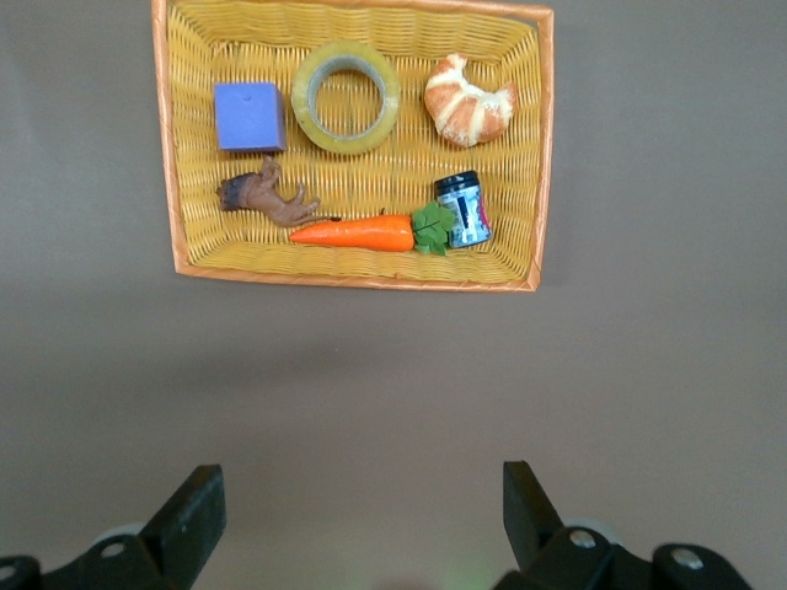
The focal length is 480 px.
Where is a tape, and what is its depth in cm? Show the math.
Position in the image: (337, 55)
Edge pixels: (341, 152), (350, 41)
Apparent size = √((350 - 341)² + (152 - 41)²) = 111 px
True size ≈ 10.9 cm
Distance = focal length · true size / apparent size = 480 · 10.9 / 111 = 47.1 cm
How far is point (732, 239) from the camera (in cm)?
57.4
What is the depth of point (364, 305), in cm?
57.4
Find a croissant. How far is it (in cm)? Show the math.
Position in the image: (471, 116)
Edge pixels: (427, 83), (507, 125)
Apparent size = √((507 - 427)² + (125 - 83)²) = 90 px
True size ≈ 9.5 cm
Distance = focal length · true size / apparent size = 480 · 9.5 / 90 = 50.7 cm
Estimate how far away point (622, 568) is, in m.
0.100
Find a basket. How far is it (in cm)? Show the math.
Position in the image: (209, 42)
Edge pixels: (162, 145), (551, 145)
Apparent size = 551 - 162 = 389 px
True size ≈ 39.3 cm
Distance = focal length · true size / apparent size = 480 · 39.3 / 389 = 48.5 cm
